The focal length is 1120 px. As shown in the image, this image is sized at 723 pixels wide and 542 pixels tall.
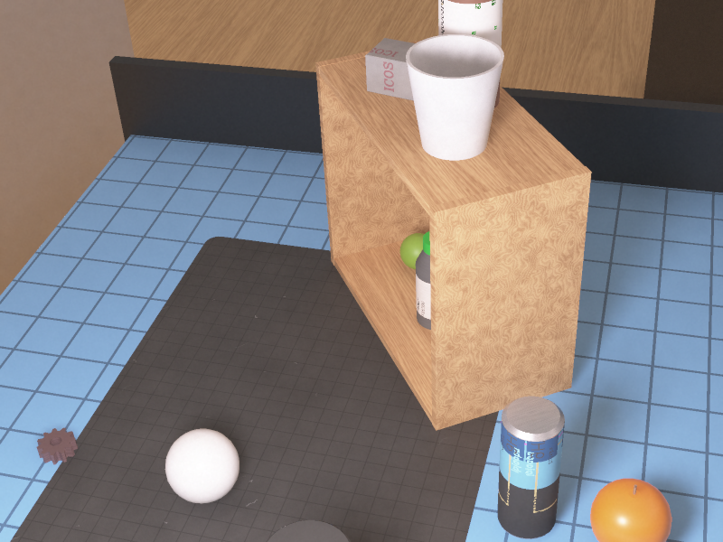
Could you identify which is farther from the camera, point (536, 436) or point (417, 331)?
point (417, 331)

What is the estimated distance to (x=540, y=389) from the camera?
114.2cm

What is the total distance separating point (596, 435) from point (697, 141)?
0.474 metres

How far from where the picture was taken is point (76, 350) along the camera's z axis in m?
1.243

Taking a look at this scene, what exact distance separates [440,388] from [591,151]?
497mm

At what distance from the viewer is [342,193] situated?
4.229 ft

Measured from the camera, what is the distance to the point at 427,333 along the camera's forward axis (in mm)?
1221

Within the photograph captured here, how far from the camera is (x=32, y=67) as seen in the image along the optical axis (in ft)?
6.825

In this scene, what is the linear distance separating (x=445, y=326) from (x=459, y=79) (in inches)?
9.11

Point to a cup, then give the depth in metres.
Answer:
[457, 99], 0.975 metres

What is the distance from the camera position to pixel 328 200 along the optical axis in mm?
1289

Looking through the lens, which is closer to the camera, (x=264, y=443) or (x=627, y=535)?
(x=627, y=535)

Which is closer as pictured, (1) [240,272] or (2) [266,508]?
(2) [266,508]

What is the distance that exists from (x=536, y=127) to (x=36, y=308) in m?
0.624

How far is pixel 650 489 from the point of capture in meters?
0.968

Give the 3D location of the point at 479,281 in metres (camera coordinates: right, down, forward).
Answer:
(0.108, 0.010, 1.023)

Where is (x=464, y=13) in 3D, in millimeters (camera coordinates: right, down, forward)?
(95, -237, 1025)

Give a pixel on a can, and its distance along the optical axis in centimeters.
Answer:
[530, 466], 94.4 centimeters

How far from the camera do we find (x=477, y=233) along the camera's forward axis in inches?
38.95
